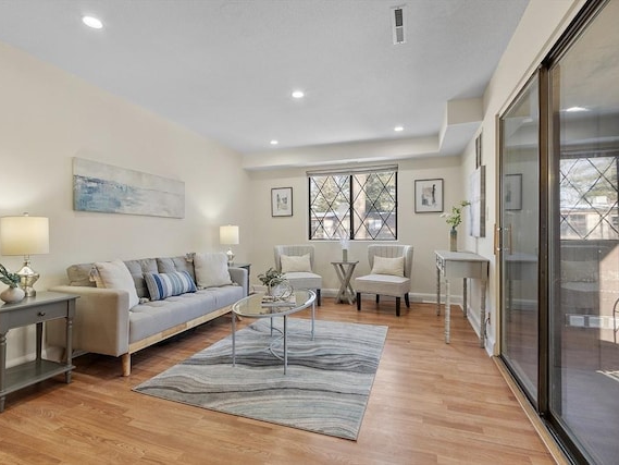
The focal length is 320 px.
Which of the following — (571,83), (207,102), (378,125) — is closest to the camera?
(571,83)

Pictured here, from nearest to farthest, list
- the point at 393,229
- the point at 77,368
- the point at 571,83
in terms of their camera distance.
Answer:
the point at 571,83
the point at 77,368
the point at 393,229

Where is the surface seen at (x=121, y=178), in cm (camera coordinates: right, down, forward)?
(-198, -57, 336)

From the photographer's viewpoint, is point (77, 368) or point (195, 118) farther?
point (195, 118)

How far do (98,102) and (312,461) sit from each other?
3.52 meters

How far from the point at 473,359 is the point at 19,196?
3951 mm

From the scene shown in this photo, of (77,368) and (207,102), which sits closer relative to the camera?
(77,368)

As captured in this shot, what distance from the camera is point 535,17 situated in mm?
1884

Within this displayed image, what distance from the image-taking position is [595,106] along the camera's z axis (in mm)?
1417

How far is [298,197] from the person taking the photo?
5.74m

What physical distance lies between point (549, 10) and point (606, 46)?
0.54 meters

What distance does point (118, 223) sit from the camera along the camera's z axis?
3343 millimetres

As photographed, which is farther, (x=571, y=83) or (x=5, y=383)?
(x=5, y=383)

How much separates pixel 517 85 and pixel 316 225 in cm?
387

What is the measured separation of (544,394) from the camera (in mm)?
1872

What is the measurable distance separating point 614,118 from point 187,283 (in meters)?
3.59

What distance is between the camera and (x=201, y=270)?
12.9 feet

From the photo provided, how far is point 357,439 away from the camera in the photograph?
1735 millimetres

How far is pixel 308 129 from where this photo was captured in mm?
4355

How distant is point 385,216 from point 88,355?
14.3 ft

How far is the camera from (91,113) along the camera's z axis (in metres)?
3.06

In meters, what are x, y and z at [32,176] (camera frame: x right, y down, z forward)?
(-2.25, -0.45, 2.59)

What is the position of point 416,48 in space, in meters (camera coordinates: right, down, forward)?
(0.81, -1.40, 2.45)
